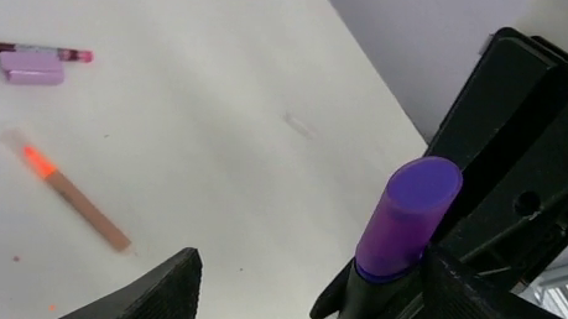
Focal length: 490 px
If the orange pen at pixel (29,153) were pushed directly toward the centre of the photo, which way would it move in the image, left or right?
right
Moving straight at a fixed speed, which of the purple cap at pixel (420,193) or the orange pen at pixel (29,153) would take the camera more seconds to touch?
the orange pen
If the picture were rotated 270 degrees clockwise, would the orange pen at pixel (29,153) appear above or below the purple cap at pixel (420,193)?
below
Which half of the frame is the worse place to drop a tool that must not touch the purple cap at pixel (420,193), left or right?
right
